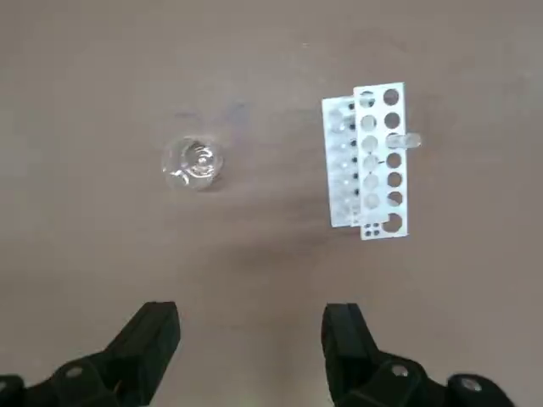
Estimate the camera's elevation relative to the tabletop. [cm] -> Roughly 56.4cm.
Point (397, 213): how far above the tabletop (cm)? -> Roughly 9.8cm.
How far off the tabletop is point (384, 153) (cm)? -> Roughly 9.9cm.
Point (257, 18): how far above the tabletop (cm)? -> Roughly 0.0cm.
